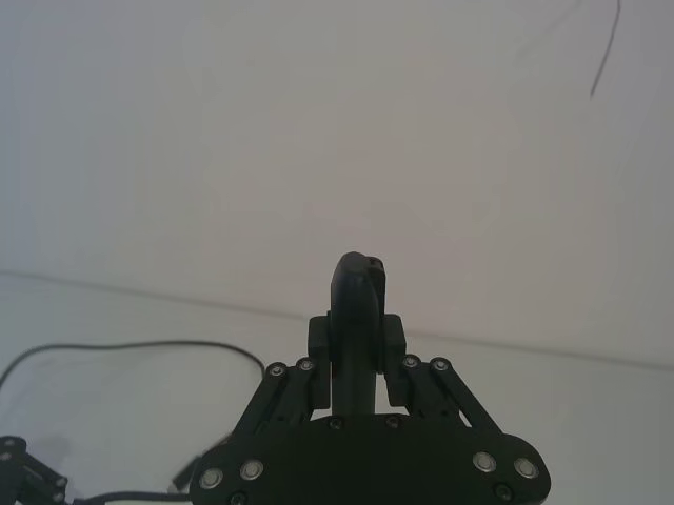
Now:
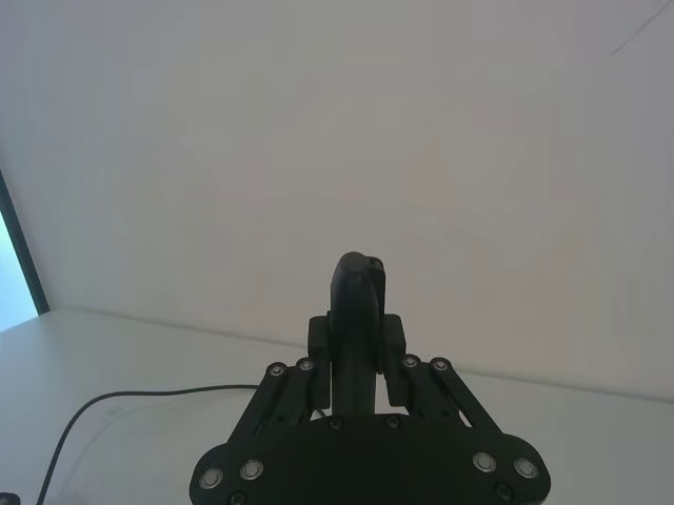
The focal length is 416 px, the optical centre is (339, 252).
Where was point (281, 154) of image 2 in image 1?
[233, 121]
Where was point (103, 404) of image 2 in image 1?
[38, 356]
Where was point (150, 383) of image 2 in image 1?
[89, 339]
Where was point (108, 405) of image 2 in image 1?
[43, 357]
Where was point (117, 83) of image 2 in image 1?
[66, 36]
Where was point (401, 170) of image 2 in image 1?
[345, 145]
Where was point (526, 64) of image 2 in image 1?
[456, 58]
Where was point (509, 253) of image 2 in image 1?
[435, 225]
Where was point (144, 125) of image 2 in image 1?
[94, 82]
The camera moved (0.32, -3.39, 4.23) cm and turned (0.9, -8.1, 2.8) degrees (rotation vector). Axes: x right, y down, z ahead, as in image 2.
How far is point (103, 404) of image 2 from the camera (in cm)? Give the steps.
Match in image 1: (38, 356)
Lens distortion: small
Corrected for the turn = (38, 356) rotated by (-0.9, 8.1, -2.8) degrees = (124, 366)
Disparity in y = 366 - 404 = -38 px
Pixels from centre = 366 - 252 = 114 px
Depth = (focal length * move down - pixels from centre * move ahead) / disparity = (416 * (-3.39) - 114 * 4.23) / (-38) = (-1410.24 - 482.22) / (-38) = -1892.46 / (-38) = 49.8 cm
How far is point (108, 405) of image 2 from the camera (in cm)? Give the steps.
Match in image 1: (43, 357)
Lens distortion: small
Corrected for the turn = (43, 357) rotated by (-0.9, 8.1, -2.8) degrees = (128, 367)
Disparity in y = 367 - 405 = -38 px
Pixels from centre = 367 - 252 = 115 px
Depth = (focal length * move down - pixels from centre * move ahead) / disparity = (416 * (-3.39) - 115 * 4.23) / (-38) = (-1410.24 - 486.45) / (-38) = -1896.69 / (-38) = 49.9 cm
